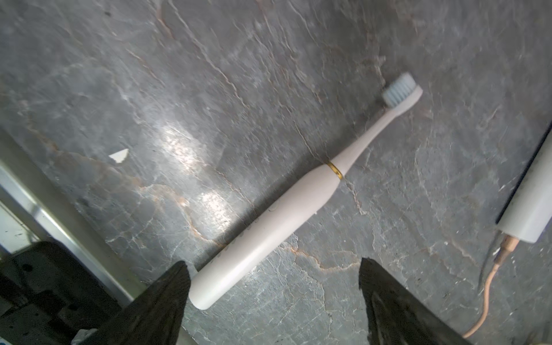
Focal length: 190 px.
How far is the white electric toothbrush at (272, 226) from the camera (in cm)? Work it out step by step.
True span ~ 20.9 cm
Endpoints: (193, 304), (418, 85)
Span in the image = sqrt((418 - 193)**2 + (304 - 85)**2) = 314 px
Depth = focal length * true span / span in the image = 190 * 20.9 / 314 = 12.6 cm
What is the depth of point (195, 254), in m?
0.153
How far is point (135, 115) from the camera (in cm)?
11.9
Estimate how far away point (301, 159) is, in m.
0.142
